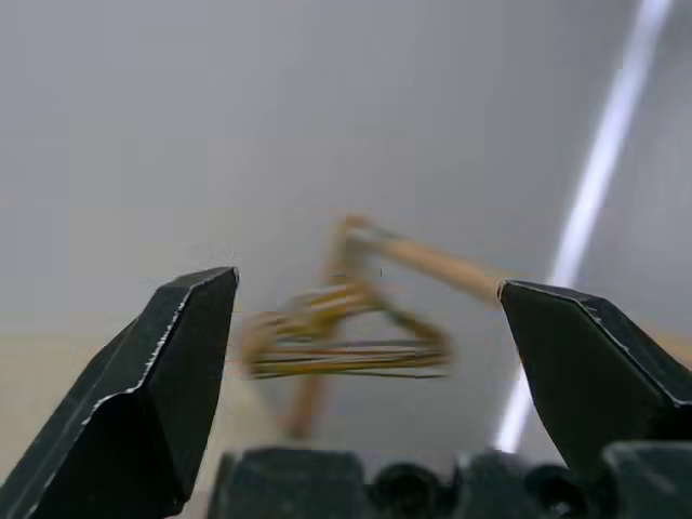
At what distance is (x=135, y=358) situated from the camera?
2.41 inches

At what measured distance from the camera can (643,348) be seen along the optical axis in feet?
0.216

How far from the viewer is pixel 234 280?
0.347 ft

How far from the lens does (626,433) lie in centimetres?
6.6

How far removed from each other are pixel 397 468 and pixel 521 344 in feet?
0.156

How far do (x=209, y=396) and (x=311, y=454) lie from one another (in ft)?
0.121

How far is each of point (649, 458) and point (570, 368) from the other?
2.7cm

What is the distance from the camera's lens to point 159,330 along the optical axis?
2.58 inches

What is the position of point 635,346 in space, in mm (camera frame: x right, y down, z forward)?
(45, 14, 66)

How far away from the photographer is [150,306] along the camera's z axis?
0.234ft

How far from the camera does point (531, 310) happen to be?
92mm

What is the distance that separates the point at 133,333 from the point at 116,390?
0.037ft

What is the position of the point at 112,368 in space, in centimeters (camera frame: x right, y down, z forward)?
(-3.3, 1.6, 6.0)

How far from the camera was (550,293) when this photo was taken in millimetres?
84

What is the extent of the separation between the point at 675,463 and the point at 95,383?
75 mm

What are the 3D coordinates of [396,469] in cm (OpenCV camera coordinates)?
(0.8, 3.2, 6.4)

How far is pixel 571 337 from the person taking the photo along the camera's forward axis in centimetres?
7.7
